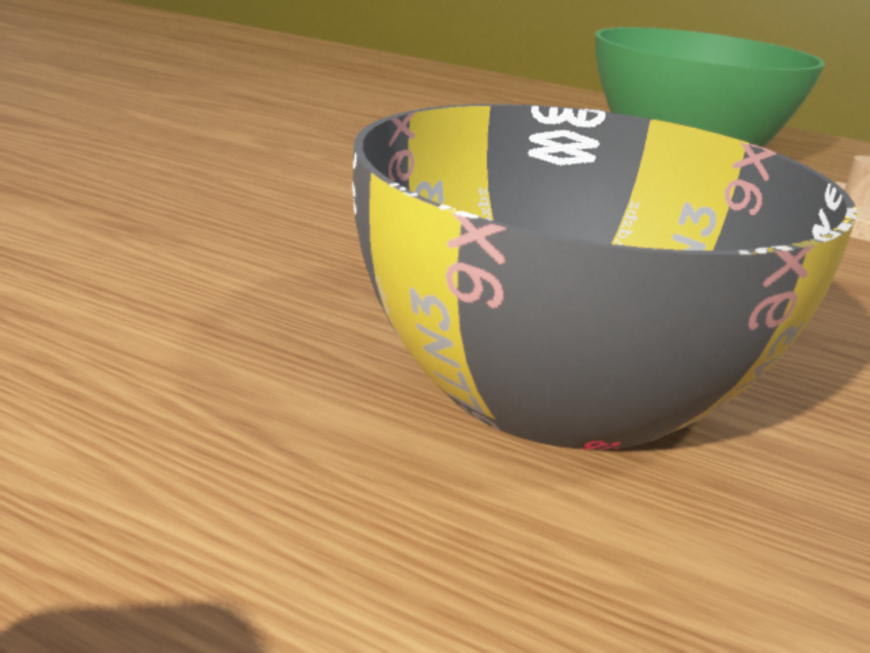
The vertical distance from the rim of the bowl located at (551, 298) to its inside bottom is 0.071 m.
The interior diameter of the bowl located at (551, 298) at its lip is 0.138 m.
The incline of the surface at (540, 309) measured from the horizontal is 83 deg.
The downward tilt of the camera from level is 26 deg.
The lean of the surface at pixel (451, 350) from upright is 22 deg.
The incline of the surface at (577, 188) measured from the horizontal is 77 deg.
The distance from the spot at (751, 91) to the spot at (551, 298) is 0.329 m.
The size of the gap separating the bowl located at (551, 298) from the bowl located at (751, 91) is 0.176 m.
